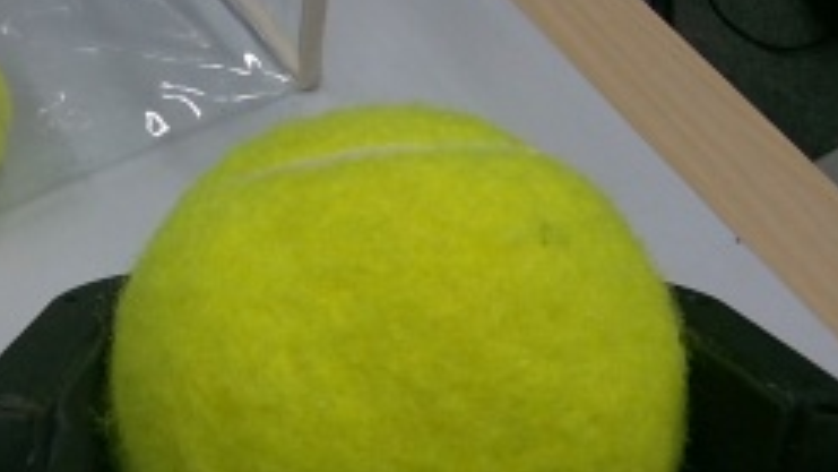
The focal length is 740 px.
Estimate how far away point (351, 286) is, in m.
0.068
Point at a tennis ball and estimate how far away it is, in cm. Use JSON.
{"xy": [395, 361], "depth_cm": 6.6}
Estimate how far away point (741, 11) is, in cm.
140.4
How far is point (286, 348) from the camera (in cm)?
6.7
